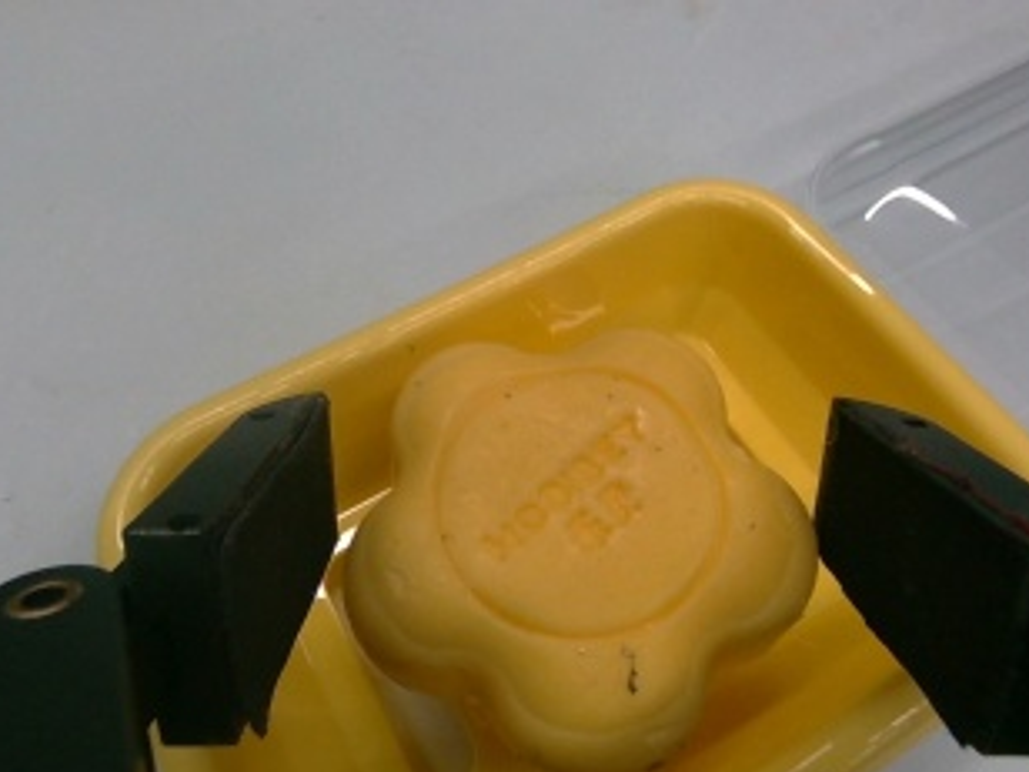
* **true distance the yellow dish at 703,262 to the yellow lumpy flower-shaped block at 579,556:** 73 millimeters
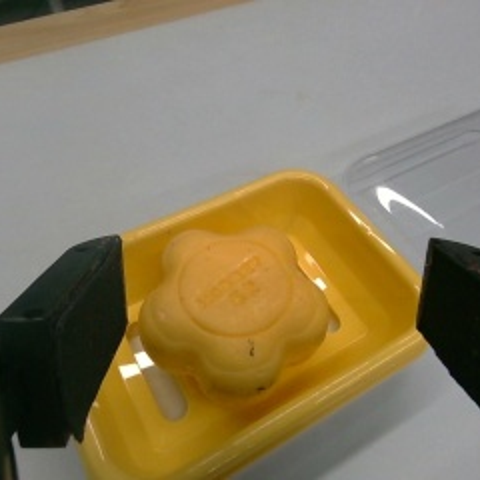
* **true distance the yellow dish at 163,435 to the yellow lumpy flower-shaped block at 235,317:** 54 millimeters
